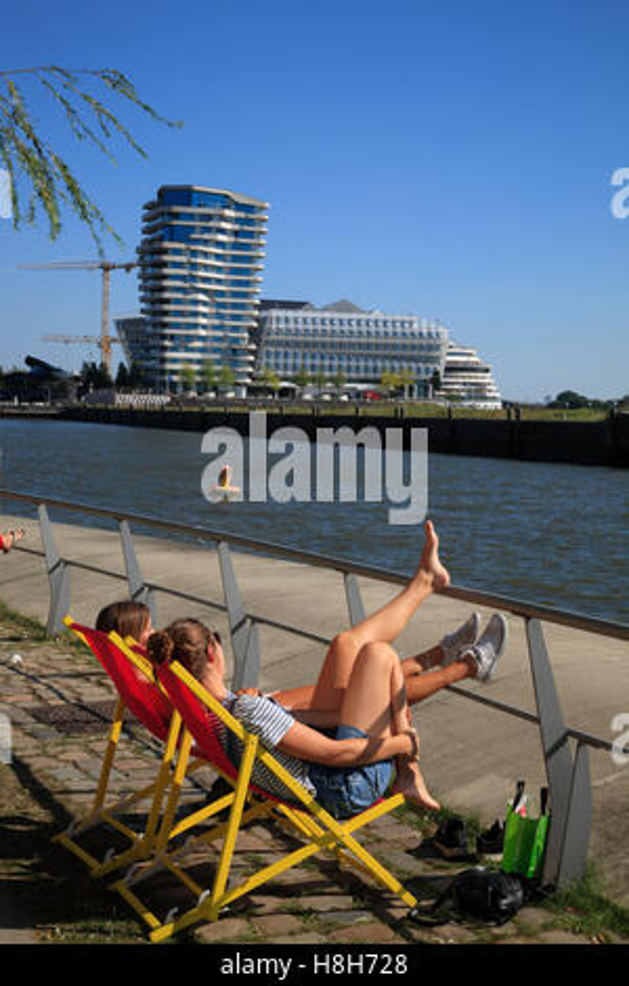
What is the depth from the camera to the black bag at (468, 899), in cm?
388.7
